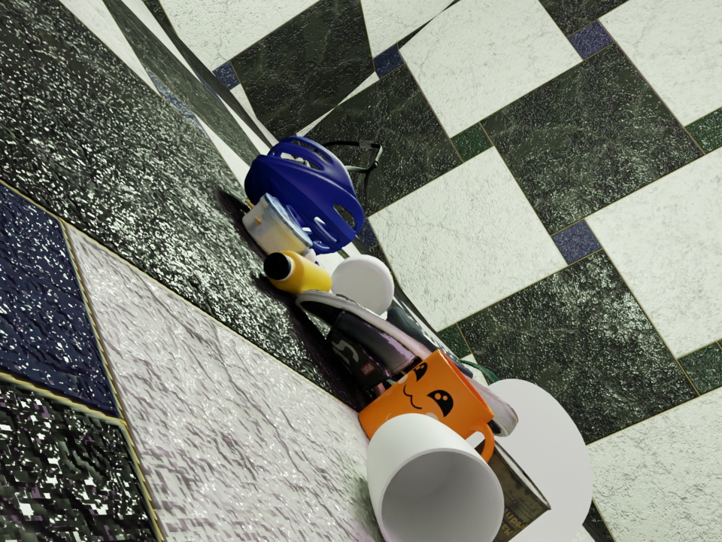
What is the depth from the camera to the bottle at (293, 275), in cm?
77.6
